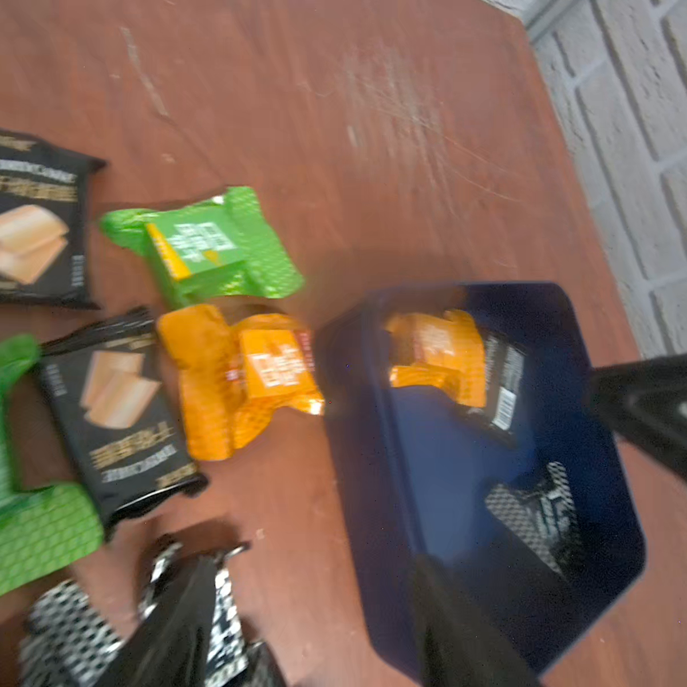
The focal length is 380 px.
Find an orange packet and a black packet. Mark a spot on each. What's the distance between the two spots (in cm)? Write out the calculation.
Orange packet: pixel (437, 344), depth ≈ 25.5 cm
Black packet: pixel (24, 249), depth ≈ 15.8 cm
Difference across the image ≈ 20.3 cm
Depth difference = 25.5 - 15.8 = 9.7 cm
Distance = √(difference across the image² + depth difference²) = √(20.3² + 9.7²) = 22.5 cm
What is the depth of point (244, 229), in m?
0.214
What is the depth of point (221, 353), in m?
0.186
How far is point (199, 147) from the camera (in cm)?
22.5
